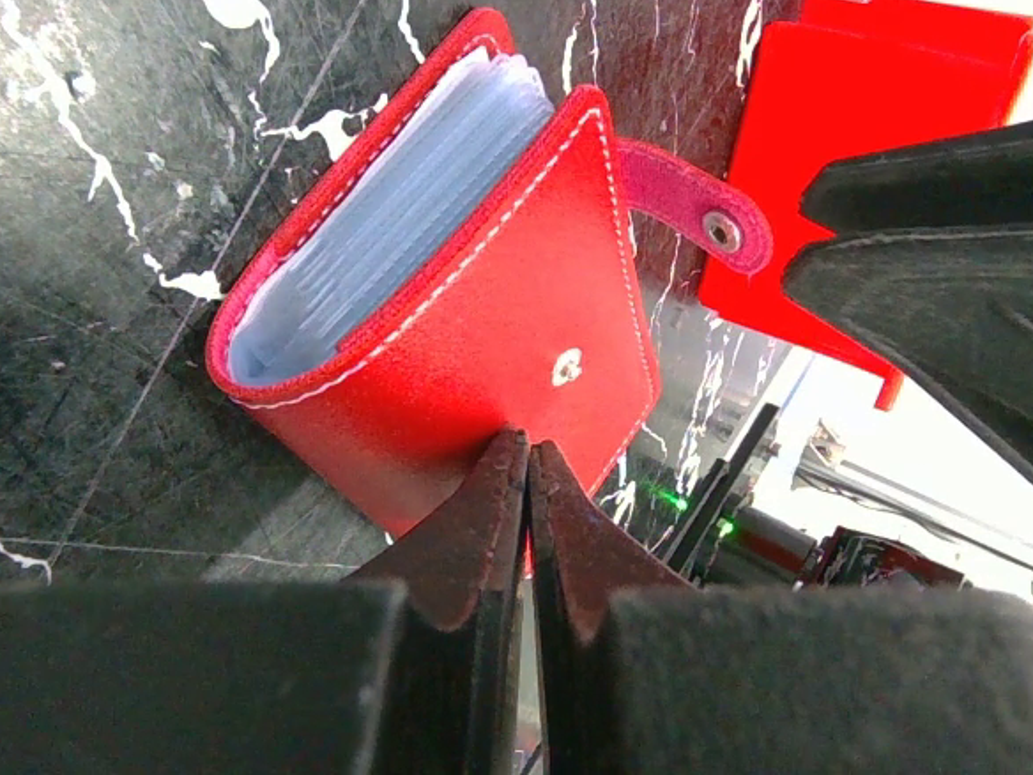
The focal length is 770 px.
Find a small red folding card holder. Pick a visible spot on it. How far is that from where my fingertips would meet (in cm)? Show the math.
Where the fingertips would meet: at (523, 449), depth ≈ 14.9 cm
Small red folding card holder: at (501, 345), depth ≈ 12.7 cm
Ahead = object depth - fingertip depth = 12.7 - 14.9 = -2.2 cm
Right of the fingertips ≈ -0.3 cm
Down from the fingertips ≈ -2.0 cm
Distance = √(ahead² + right² + down²) = √((-2.2)² + (-0.3)² + (-2.0)²) = 3.0 cm
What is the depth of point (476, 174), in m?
0.122
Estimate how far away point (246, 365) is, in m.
0.108
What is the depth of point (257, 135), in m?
0.105
